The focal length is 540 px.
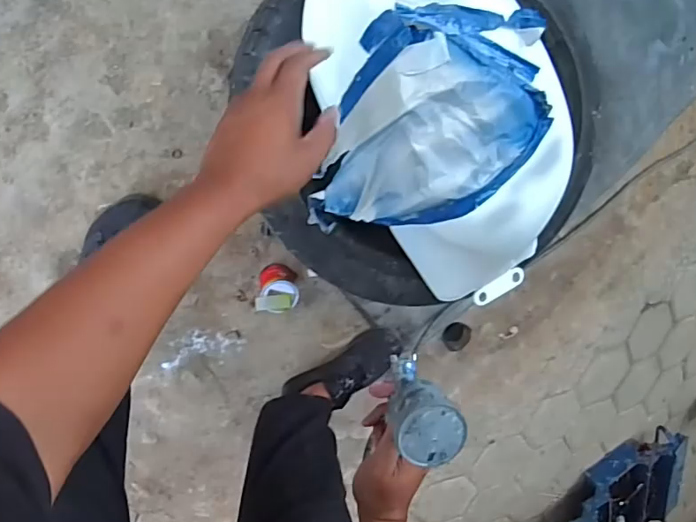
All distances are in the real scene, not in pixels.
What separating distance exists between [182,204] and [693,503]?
2838mm

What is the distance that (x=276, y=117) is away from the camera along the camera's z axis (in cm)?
44.7

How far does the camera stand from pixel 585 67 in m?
0.795

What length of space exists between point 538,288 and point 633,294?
1.090 ft

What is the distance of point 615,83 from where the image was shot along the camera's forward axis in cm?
113.9

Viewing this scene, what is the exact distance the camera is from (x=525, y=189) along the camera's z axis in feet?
2.106

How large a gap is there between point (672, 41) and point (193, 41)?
1.151 metres

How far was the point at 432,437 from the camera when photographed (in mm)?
430

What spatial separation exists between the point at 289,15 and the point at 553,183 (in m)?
0.403

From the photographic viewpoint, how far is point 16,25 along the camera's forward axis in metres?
0.745

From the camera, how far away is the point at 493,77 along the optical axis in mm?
590

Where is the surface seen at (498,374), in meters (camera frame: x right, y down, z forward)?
(0.399, 0.295, 1.372)

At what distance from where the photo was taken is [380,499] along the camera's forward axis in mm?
517

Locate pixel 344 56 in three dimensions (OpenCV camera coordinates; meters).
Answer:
(-0.002, -0.239, 0.607)

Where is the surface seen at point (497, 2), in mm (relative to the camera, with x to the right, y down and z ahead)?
(185, -312, 588)

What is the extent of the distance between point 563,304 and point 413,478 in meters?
0.967

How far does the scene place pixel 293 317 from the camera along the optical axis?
1164 millimetres

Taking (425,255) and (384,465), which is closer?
(384,465)

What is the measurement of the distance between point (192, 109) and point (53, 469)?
0.757 meters
